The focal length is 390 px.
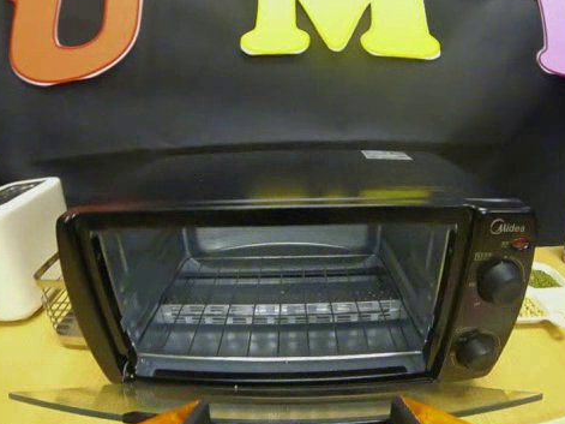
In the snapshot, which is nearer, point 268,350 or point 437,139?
point 268,350

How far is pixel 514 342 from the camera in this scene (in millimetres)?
319

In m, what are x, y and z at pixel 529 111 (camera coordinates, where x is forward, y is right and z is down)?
(0.552, 0.426, -0.214)

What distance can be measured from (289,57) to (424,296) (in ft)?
1.460

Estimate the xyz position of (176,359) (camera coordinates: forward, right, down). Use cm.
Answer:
(27.8, -8.7, 13.2)

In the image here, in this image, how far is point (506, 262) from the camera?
0.698 ft

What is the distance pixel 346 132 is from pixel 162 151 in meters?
0.284

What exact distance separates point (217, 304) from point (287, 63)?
0.411 meters

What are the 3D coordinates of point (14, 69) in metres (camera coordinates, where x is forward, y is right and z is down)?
(0.516, -0.477, -0.303)

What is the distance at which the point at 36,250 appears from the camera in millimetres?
409

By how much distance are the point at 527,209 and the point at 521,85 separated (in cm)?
49.3

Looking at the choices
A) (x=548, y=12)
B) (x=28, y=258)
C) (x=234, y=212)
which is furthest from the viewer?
(x=548, y=12)

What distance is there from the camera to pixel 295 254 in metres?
0.431

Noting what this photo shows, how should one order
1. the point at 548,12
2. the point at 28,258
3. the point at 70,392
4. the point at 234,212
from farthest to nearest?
the point at 548,12
the point at 28,258
the point at 70,392
the point at 234,212

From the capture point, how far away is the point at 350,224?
0.213m

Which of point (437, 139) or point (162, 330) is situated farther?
point (437, 139)

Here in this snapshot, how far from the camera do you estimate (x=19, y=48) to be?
50.6cm

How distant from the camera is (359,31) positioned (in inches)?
20.93

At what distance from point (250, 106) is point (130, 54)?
225 mm

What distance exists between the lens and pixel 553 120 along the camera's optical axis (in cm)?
55.4

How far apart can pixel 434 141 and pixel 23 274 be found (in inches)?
24.41

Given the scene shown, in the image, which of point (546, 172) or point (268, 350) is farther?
point (546, 172)

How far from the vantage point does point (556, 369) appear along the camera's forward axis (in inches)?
10.58
